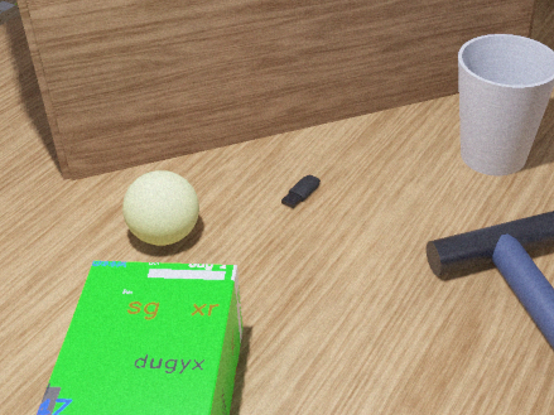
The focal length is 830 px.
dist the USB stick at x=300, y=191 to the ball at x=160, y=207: 5.0 inches
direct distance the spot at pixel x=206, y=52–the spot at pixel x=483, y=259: 10.9 inches
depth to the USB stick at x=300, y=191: 27.0 inches
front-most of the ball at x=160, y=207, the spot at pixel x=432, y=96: the ball at x=160, y=207
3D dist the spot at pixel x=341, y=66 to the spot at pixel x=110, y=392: 14.8 inches
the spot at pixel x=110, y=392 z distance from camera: 18.7 inches
